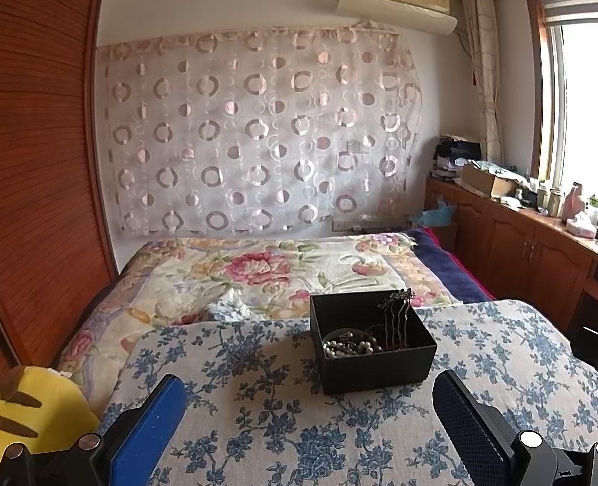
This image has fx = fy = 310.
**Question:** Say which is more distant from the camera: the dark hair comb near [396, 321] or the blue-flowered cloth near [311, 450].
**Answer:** the dark hair comb

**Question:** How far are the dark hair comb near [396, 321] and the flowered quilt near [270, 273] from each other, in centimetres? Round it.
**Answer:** 87 centimetres

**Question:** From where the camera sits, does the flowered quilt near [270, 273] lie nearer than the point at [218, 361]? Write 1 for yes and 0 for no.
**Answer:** 0

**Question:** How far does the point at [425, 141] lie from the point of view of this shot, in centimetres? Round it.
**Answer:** 217 centimetres

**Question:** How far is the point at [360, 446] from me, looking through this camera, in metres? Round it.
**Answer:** 0.24 metres

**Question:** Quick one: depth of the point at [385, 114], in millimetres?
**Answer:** 2051 millimetres

